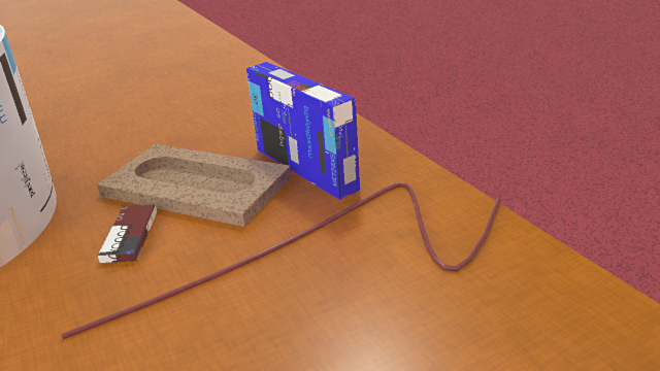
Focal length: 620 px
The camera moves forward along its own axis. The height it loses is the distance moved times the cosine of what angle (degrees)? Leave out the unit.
59
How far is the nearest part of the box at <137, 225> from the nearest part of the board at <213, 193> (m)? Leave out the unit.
0.004
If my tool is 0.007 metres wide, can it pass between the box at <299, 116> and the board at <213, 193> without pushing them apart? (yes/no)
No
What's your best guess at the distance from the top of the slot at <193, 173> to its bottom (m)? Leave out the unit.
0.008
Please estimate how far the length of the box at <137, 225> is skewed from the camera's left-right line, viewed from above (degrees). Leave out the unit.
89
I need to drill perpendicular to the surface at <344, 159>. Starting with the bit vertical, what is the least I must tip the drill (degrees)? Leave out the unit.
90
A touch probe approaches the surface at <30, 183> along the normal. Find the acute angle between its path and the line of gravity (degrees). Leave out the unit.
88
